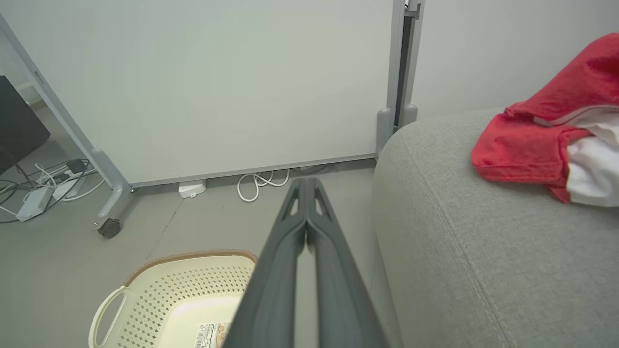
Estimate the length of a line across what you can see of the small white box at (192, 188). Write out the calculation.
Real size: about 10.0 cm
Opposite edges: (178, 190), (205, 187)
Size in the image = sqrt((205 - 178)^2 + (190 - 187)^2) = 27 px
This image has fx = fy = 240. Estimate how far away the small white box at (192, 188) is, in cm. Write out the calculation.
Distance = focal length * real size / size in the image = 240 * 10.0 / 27 = 88.9 cm
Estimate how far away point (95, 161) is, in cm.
78.3
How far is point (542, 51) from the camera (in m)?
0.606
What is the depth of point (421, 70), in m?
0.649
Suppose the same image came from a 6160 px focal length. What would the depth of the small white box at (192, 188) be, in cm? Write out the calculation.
Distance = focal length * real size / size in the image = 6160 * 10.0 / 27 = 2281.5 cm
